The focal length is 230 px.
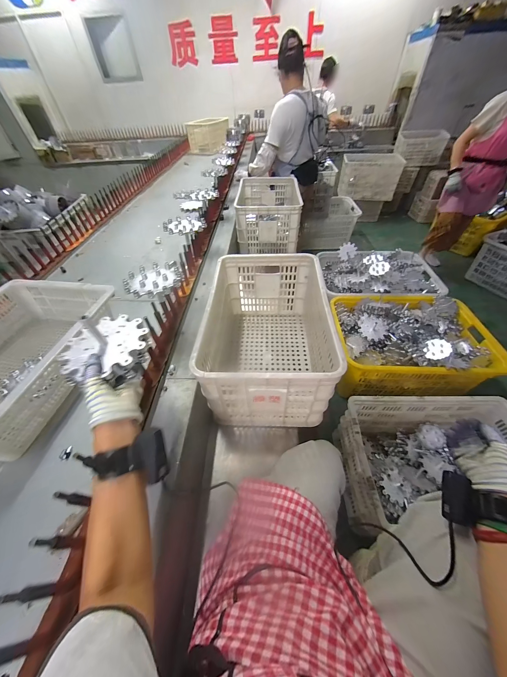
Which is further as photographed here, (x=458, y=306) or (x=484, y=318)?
(x=484, y=318)

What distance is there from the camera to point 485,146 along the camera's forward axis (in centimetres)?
135.8

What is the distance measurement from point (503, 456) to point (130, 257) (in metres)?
1.311

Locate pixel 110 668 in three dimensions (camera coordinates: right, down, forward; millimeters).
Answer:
(-109, 251, 176)

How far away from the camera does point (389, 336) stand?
47.99 inches

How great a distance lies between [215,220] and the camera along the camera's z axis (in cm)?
125.2

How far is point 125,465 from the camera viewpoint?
315 mm

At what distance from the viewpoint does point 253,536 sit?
0.446 meters

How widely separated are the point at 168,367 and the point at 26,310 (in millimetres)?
552

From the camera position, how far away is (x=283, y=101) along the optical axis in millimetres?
1329

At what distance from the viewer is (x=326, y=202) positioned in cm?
202.4

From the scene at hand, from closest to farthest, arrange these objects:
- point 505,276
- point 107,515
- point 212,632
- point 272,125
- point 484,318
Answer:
point 107,515
point 212,632
point 272,125
point 505,276
point 484,318

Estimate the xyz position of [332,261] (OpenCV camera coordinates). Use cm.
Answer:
(61.4, -60.4, 180.6)

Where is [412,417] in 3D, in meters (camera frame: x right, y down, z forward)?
(0.736, 0.364, 1.070)

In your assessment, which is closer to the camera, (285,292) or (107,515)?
(107,515)

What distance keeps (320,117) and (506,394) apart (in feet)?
6.526

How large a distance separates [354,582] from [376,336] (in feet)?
3.410

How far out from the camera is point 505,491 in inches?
13.91

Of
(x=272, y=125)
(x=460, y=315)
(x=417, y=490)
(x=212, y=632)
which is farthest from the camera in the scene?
(x=272, y=125)

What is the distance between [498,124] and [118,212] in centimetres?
219.2

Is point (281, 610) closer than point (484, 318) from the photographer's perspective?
Yes

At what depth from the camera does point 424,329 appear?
1.180 meters

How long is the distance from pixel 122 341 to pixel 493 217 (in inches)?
105.88
